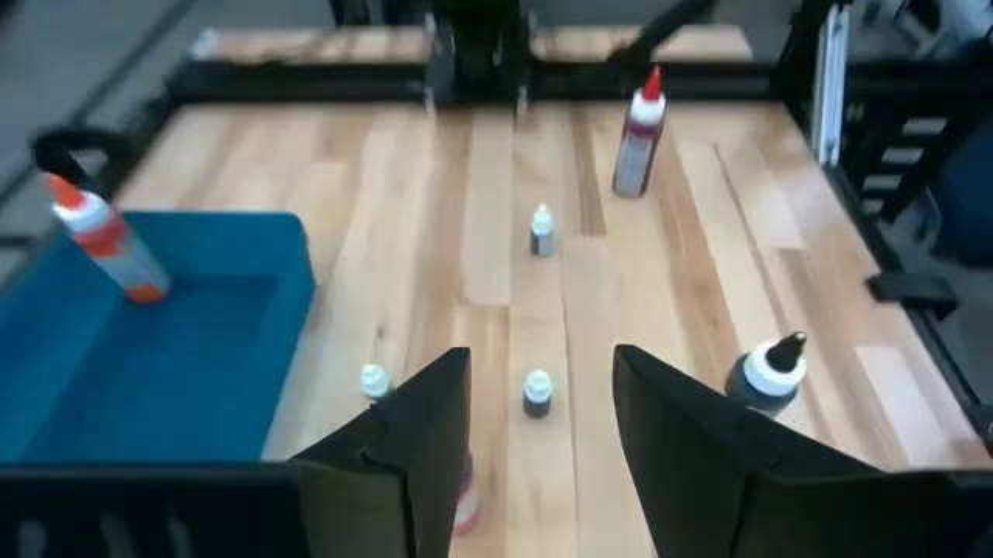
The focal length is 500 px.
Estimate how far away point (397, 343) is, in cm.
39.5
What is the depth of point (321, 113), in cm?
59.3
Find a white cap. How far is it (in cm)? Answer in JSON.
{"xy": [539, 380], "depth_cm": 32.8}
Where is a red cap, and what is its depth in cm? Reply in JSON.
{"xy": [67, 194], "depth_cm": 34.3}
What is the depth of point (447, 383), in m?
0.085
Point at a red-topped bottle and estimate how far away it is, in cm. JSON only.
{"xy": [646, 110], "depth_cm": 43.3}
